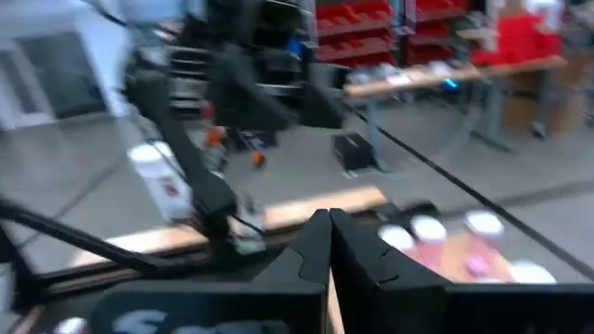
Q1. Relative to the camera, what is the 3D location of the pink bottle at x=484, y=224? Give three values in centimetres along the axes x forward, y left, z up.
A1. [28.4, -17.7, -5.3]

